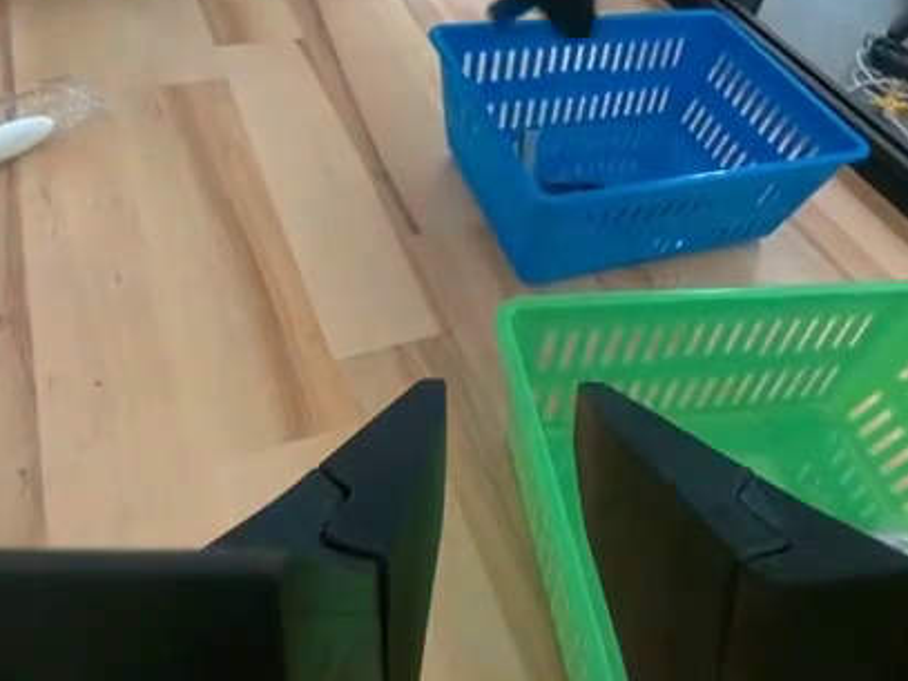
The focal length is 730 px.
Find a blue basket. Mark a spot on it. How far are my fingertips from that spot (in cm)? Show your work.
Where the fingertips would meet: at (525, 406), depth ~ 10.9 cm
Blue basket: at (648, 119), depth ~ 36.7 cm
Forward = object depth - fingertip depth = 36.7 - 10.9 = 25.8 cm
Right of the fingertips ~ 8.7 cm
Down from the fingertips ~ -10.1 cm
Straight-line distance = sqrt(forward**2 + right**2 + down**2) = sqrt(25.8**2 + 8.7**2 + (-10.1)**2) = 29.0 cm
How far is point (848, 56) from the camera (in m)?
2.290
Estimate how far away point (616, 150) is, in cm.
35.4
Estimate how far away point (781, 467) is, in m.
0.245
